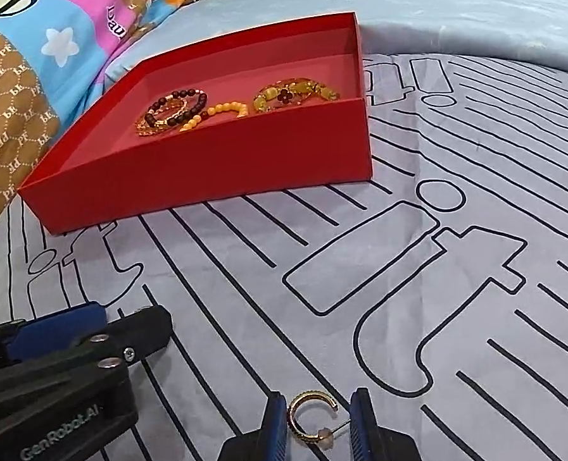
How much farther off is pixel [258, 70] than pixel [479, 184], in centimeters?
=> 20.8 cm.
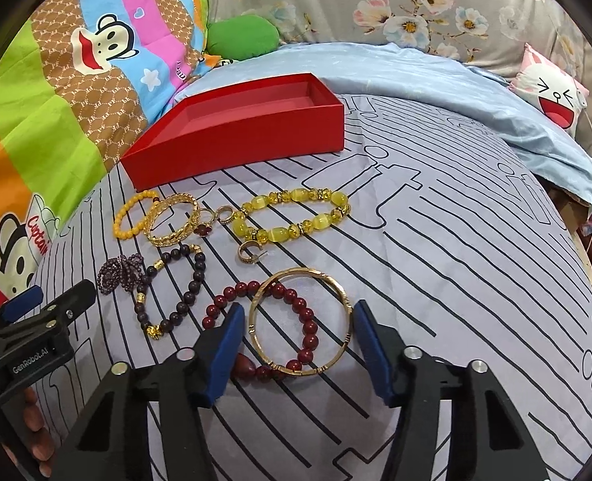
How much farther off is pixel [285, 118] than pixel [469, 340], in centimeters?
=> 9.9 cm.
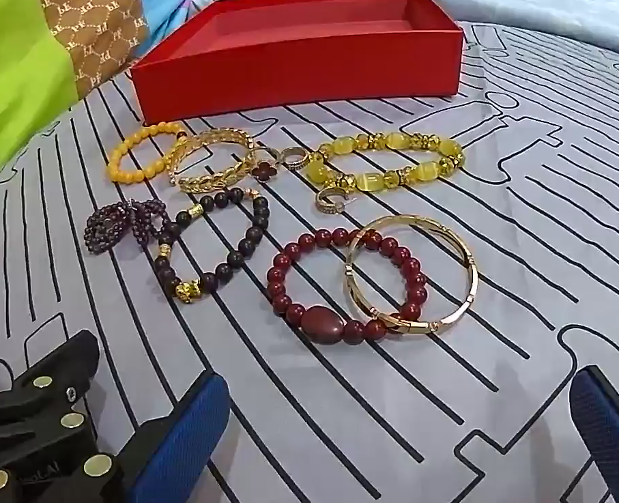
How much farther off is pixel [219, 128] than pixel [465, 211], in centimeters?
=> 7.4 cm.
